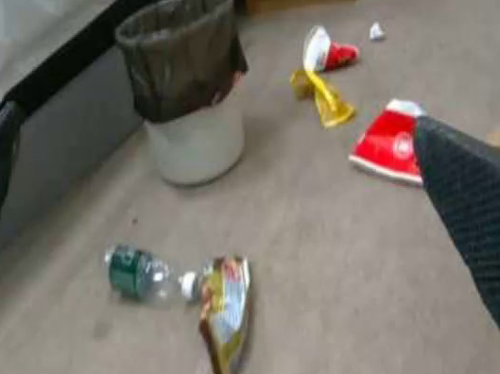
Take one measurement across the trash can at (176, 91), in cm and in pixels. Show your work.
True size ~ 22.8 cm
Endpoints: (134, 103), (245, 72)
Apparent size = sqrt((245 - 134)**2 + (103 - 72)**2) = 115 px
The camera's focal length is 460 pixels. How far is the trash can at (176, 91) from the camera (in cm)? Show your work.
Depth = focal length * true size / apparent size = 460 * 22.8 / 115 = 91.2 cm
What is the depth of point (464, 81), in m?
0.971
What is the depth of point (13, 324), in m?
0.795
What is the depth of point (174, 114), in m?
0.888
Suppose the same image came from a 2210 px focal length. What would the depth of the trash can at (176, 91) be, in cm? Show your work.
Depth = focal length * true size / apparent size = 2210 * 22.8 / 115 = 438.2 cm
